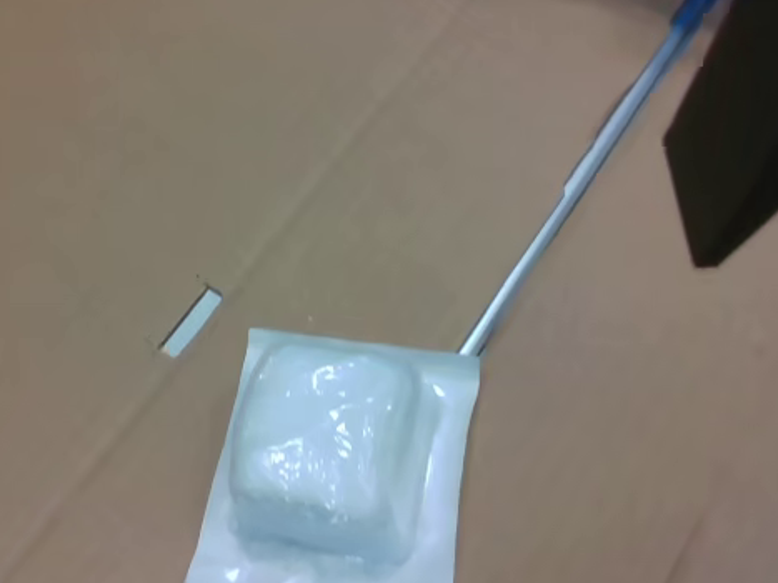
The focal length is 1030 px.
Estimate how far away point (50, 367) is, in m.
0.343
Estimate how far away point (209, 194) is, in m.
0.372
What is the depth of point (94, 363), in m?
0.341
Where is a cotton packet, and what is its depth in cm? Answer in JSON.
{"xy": [330, 523], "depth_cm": 27.6}
